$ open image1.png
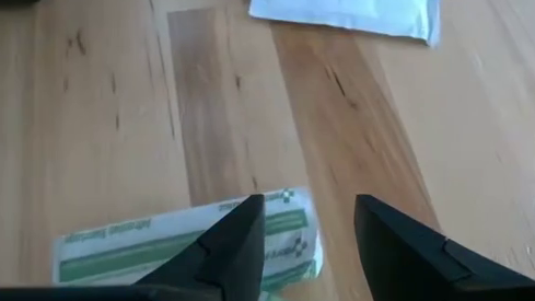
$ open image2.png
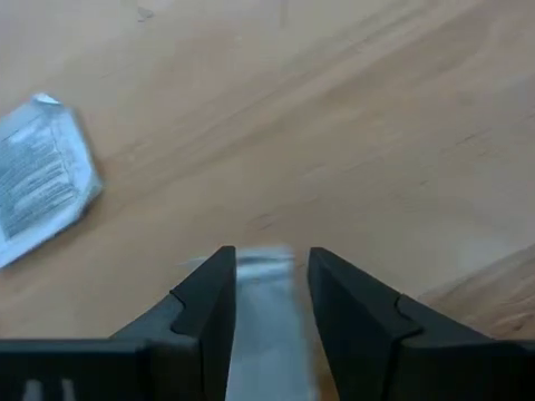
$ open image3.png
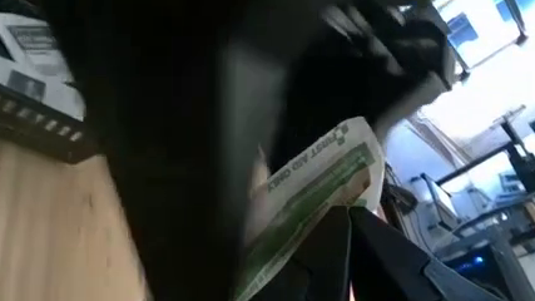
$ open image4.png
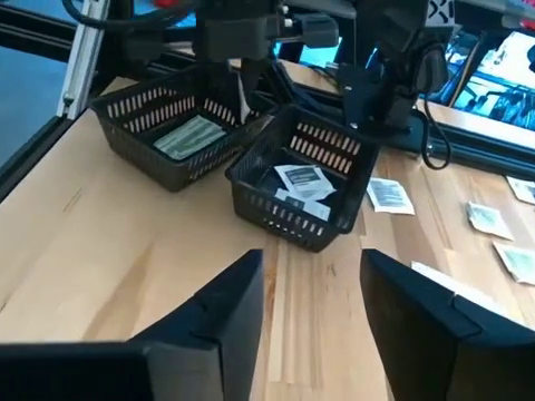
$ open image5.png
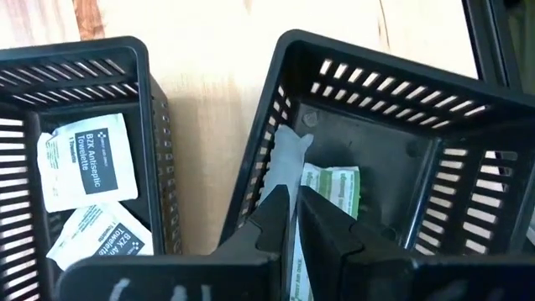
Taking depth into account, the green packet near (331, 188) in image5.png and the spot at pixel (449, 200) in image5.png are 64 millimeters apart.
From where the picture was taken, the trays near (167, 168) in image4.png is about 326 millimeters away.
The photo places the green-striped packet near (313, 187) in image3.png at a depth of 106 millimeters.
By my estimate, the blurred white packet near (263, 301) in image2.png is 110 millimeters from the camera.
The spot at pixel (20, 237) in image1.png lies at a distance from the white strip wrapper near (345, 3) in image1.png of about 161 millimeters.
